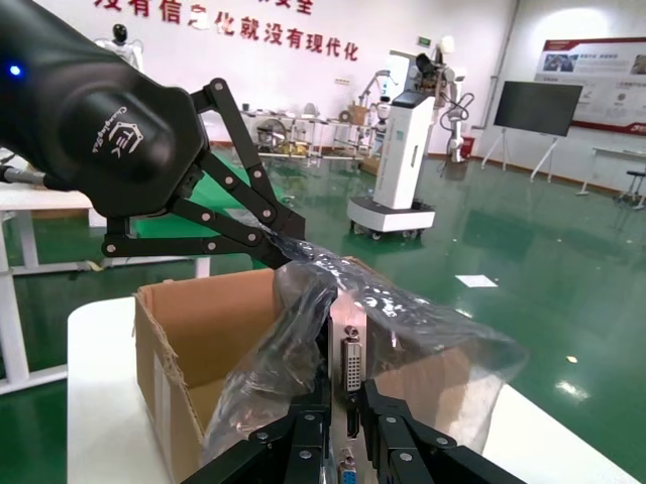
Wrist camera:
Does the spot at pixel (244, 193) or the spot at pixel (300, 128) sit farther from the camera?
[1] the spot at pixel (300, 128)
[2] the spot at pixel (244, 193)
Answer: 1
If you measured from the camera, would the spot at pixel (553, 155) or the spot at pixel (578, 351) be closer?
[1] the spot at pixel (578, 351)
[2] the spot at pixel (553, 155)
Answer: 1
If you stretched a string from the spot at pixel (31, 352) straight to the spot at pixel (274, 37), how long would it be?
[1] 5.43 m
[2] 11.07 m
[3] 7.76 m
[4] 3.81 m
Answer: 1
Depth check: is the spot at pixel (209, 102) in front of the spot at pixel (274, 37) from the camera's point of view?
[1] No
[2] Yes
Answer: 2
